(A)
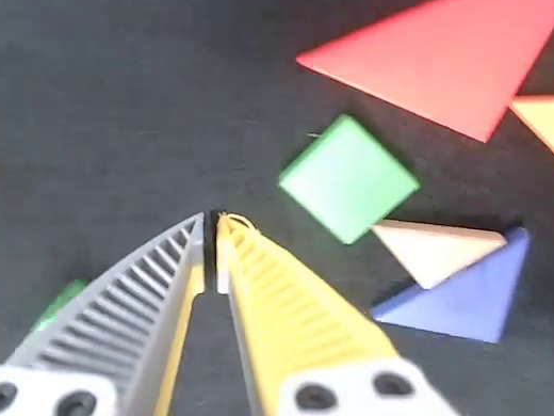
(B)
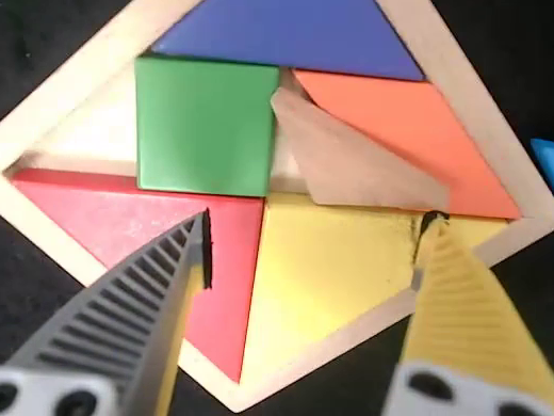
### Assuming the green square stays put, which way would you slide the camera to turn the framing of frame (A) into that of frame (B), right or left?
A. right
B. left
A

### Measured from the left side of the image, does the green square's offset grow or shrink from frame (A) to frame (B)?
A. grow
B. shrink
B

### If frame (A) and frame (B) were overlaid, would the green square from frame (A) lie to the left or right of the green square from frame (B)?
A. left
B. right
B

